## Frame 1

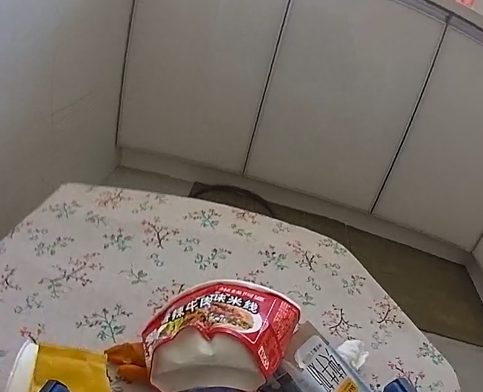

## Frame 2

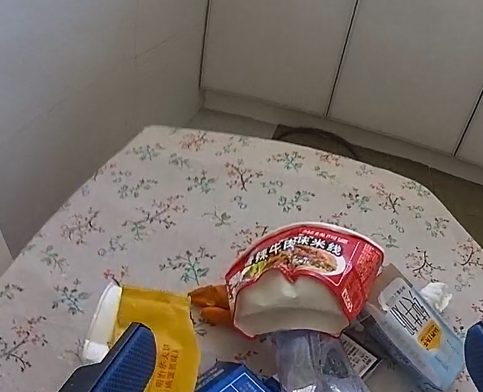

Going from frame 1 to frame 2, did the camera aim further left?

yes

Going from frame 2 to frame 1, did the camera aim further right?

yes

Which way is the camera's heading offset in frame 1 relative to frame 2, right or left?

right

